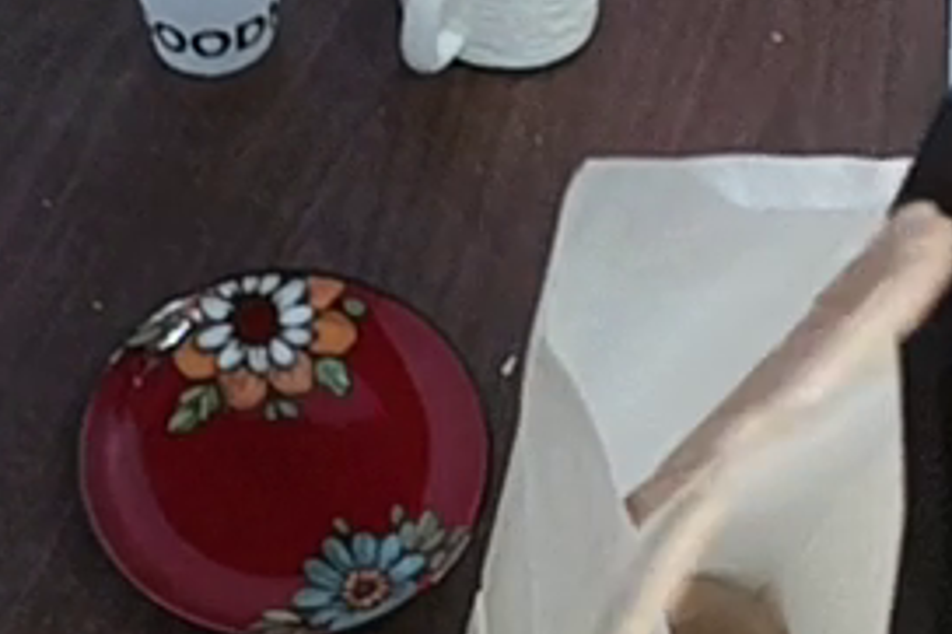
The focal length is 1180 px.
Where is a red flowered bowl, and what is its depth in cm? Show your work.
Pixel: (288, 450)
Edge pixels: (82, 455), (488, 455)
Span in the image = 488 - 82 = 406 px
Real span ~ 15.5 cm
Depth = focal length * real span / span in the image = 1180 * 15.5 / 406 = 45.0 cm
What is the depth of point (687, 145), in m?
0.556
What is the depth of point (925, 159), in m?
0.114
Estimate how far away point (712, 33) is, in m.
0.597
